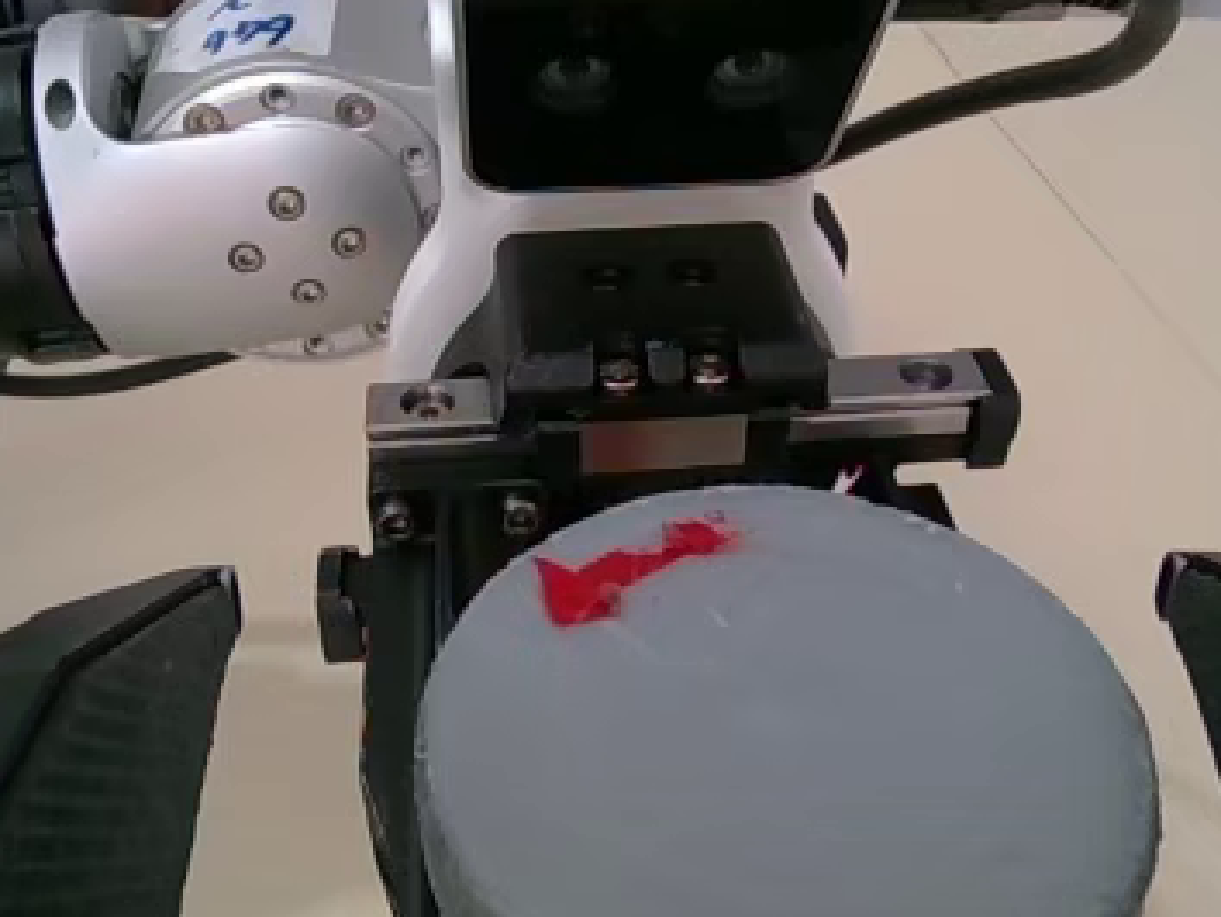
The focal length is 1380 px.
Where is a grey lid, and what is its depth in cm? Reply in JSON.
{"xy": [795, 835], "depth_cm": 8.3}
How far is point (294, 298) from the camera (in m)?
0.228
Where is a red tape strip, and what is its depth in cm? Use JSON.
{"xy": [577, 594], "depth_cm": 9.9}
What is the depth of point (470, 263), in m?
0.175
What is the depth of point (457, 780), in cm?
8.7
